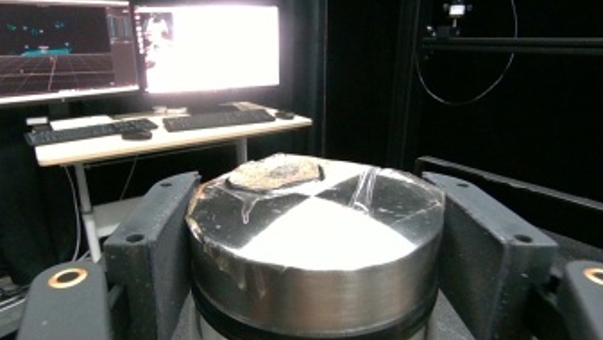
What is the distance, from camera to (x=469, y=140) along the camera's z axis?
127.6cm

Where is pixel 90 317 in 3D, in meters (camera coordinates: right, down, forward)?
(-0.033, 0.023, 0.058)

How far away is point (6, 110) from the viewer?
1466 millimetres

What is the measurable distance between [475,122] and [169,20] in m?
1.245

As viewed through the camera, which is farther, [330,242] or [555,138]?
[555,138]

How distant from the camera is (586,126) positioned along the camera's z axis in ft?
3.378

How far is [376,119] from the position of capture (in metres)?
1.436

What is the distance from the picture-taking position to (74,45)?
56.20 inches

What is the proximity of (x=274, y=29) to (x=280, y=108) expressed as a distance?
46.5 cm

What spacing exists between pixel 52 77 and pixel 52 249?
2.609 ft

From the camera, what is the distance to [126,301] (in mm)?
70

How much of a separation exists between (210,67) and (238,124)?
0.411 metres

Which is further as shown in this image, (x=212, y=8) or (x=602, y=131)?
(x=212, y=8)

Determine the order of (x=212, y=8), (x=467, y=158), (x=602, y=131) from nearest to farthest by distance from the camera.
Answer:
(x=602, y=131) < (x=467, y=158) < (x=212, y=8)

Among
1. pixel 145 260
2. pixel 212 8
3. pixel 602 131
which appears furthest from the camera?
pixel 212 8

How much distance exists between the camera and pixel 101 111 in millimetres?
1589

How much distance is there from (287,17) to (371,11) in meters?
0.810

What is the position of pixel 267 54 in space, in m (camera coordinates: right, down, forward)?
(-0.164, -0.546, 1.847)

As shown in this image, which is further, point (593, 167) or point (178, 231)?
point (593, 167)

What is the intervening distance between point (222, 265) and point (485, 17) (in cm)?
138.0

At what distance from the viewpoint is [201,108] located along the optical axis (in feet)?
5.742

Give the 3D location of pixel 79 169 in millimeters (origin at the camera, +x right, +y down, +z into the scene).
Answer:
(-868, -4, 1455)

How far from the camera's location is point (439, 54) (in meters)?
1.315
